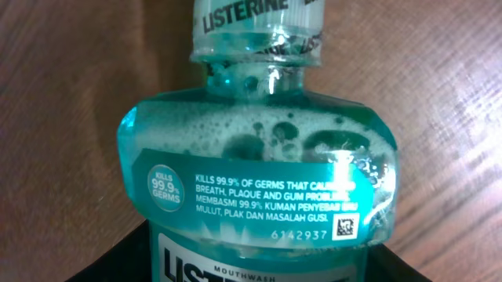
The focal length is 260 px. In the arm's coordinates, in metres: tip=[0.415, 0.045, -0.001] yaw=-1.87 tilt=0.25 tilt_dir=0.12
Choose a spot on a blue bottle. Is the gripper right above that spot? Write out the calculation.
Blue bottle: pixel (259, 157)
Where the gripper would land: (250, 221)
Offset right in the picture ≈ 0.006 m
Offset up in the picture ≈ 0.038 m
Picture right, in the arm's axes = (cos(yaw), sin(yaw)) = (cos(-1.87), sin(-1.87)) = (-0.295, -0.956)
Picture up, in the arm's axes = (-sin(yaw), cos(yaw)) = (0.956, -0.295)
Move = offset right · picture right + offset up · picture up = 0.006 · (-0.295, -0.956) + 0.038 · (0.956, -0.295) = (0.035, -0.017) m
Goal = tip + move = (0.415, 0.045) + (0.035, -0.017) = (0.450, 0.028) m
Length of the move = √(0.035² + (-0.017)²) = 0.039 m
Lined up (within 0.02 m)? 0.039 ≥ 0.02, so no
